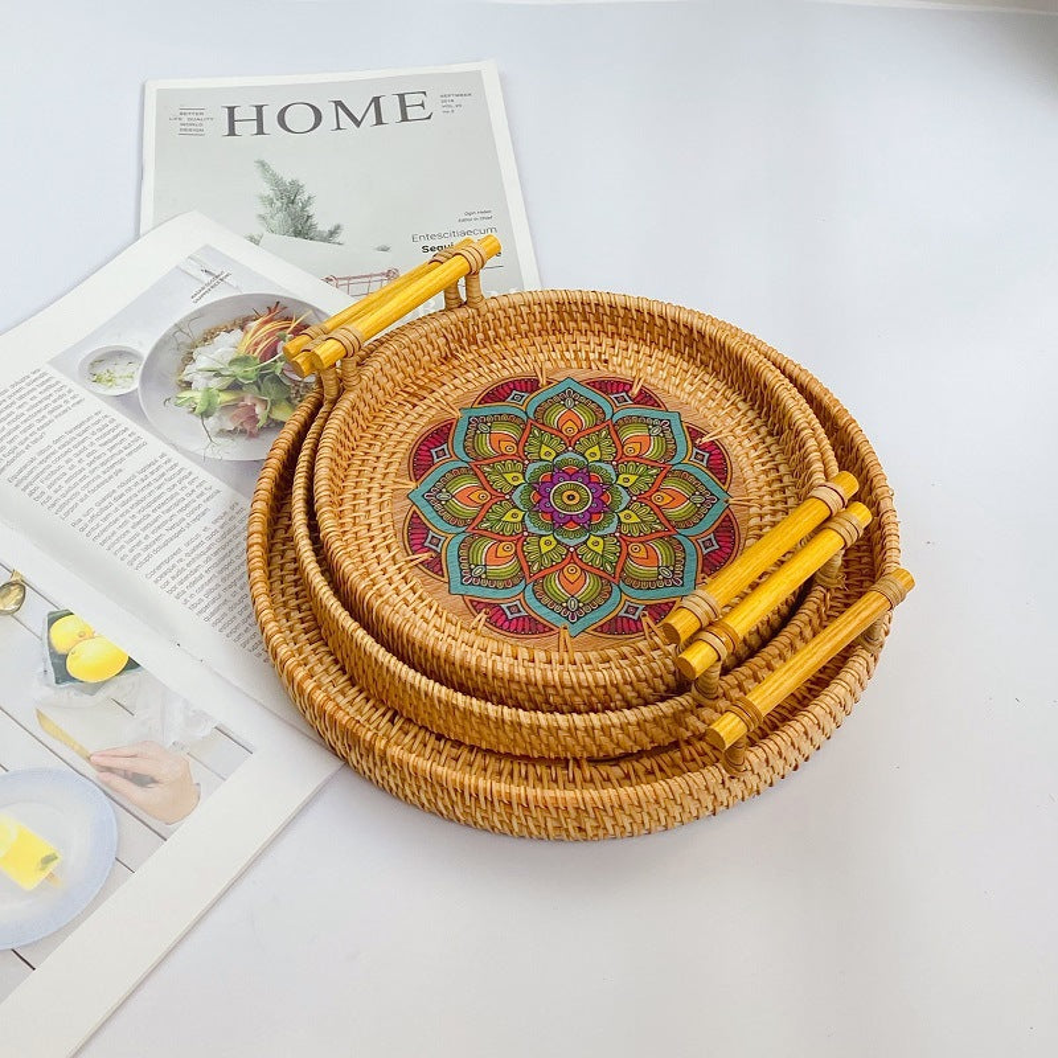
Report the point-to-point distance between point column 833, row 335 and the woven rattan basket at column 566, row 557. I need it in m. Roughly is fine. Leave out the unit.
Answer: 0.23
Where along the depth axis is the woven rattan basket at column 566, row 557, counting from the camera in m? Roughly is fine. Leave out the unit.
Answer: 0.80
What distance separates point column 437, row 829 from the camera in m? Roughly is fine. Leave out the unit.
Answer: 0.75
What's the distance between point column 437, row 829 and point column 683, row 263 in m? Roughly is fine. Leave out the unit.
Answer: 0.38
